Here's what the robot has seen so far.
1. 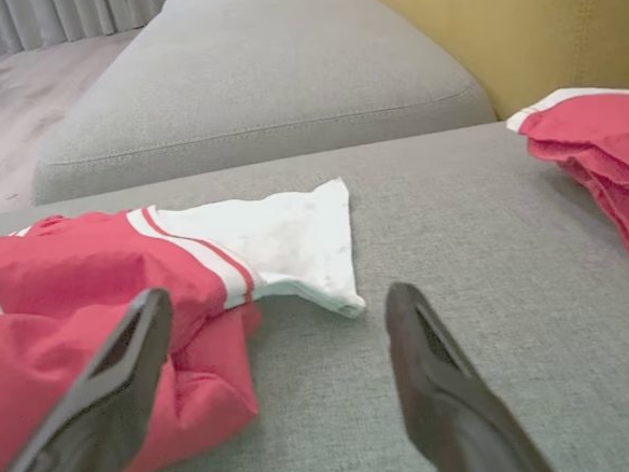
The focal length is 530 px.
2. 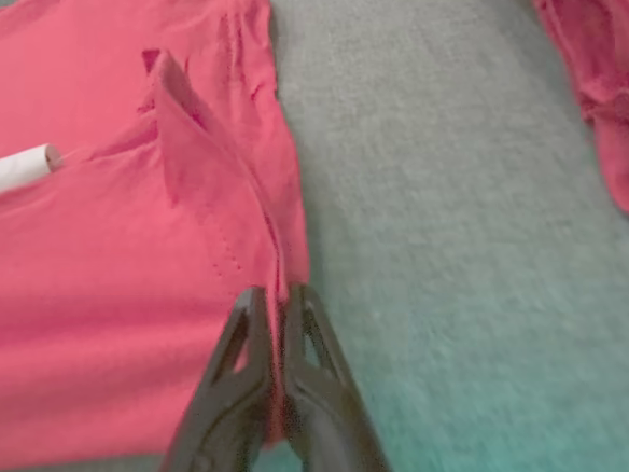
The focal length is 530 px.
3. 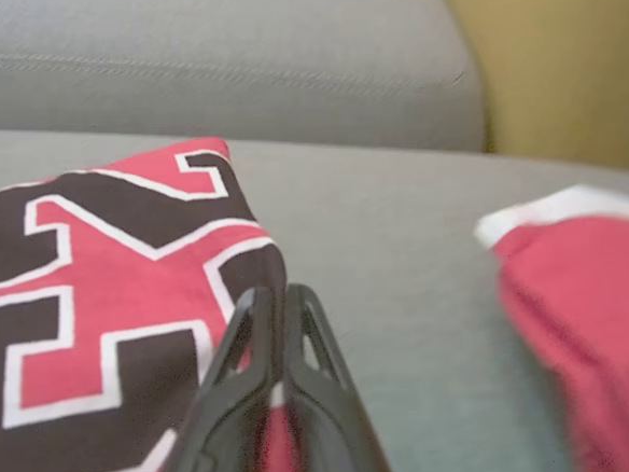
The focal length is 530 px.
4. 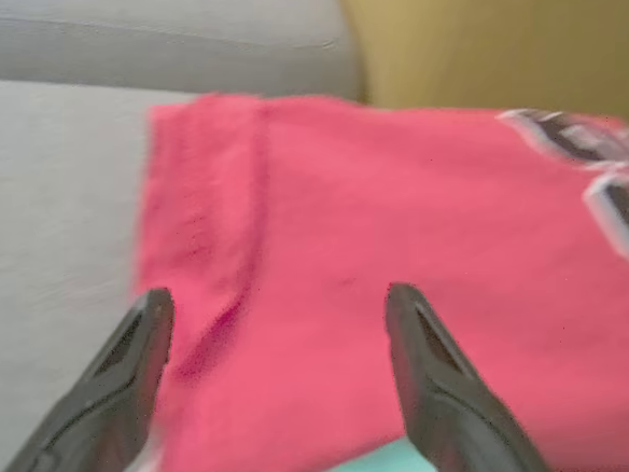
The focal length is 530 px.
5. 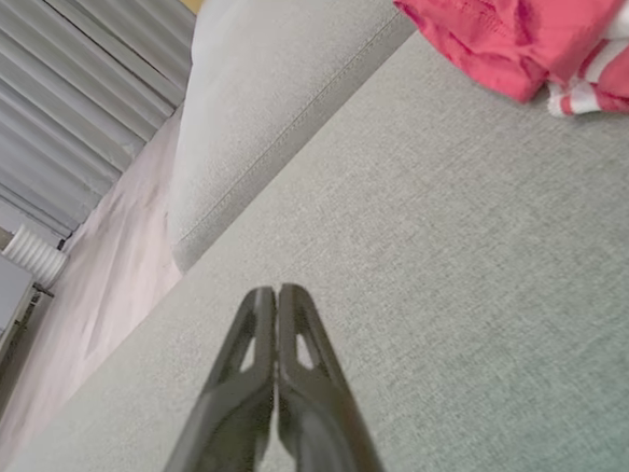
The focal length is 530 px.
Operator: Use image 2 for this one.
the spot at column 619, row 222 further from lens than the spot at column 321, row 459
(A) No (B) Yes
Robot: (B) Yes
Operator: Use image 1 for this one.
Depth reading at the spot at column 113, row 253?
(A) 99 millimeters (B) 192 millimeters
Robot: (B) 192 millimeters
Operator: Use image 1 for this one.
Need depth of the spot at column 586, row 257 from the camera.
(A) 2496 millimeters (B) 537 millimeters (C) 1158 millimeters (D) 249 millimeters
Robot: (D) 249 millimeters
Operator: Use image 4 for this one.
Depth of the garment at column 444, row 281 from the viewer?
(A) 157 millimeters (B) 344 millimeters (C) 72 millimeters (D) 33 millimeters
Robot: (A) 157 millimeters
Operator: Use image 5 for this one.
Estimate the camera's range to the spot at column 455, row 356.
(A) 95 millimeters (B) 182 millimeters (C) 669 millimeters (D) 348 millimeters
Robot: (B) 182 millimeters
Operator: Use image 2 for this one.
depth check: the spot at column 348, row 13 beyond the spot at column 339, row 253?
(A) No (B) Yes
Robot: (B) Yes
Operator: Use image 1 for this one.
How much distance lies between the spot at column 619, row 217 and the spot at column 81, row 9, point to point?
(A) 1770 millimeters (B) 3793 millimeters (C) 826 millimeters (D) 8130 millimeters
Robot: (B) 3793 millimeters
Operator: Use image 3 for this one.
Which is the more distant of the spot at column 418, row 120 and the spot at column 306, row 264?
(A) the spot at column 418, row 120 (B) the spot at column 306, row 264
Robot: (A) the spot at column 418, row 120
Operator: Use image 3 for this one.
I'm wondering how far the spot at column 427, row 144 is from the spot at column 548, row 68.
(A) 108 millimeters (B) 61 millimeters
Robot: (A) 108 millimeters
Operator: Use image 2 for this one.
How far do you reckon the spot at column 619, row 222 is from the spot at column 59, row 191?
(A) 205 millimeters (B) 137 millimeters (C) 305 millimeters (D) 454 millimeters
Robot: (B) 137 millimeters
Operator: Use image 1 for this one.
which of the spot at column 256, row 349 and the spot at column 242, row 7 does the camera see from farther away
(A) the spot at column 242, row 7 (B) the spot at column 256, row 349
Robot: (A) the spot at column 242, row 7
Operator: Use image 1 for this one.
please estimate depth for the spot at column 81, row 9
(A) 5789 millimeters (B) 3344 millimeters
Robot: (B) 3344 millimeters
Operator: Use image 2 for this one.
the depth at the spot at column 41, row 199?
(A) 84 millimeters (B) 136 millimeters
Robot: (B) 136 millimeters
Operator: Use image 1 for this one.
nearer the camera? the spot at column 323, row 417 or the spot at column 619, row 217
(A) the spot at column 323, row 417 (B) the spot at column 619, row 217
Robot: (A) the spot at column 323, row 417
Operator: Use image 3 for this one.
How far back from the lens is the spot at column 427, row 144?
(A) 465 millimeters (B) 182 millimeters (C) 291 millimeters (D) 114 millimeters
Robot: (A) 465 millimeters
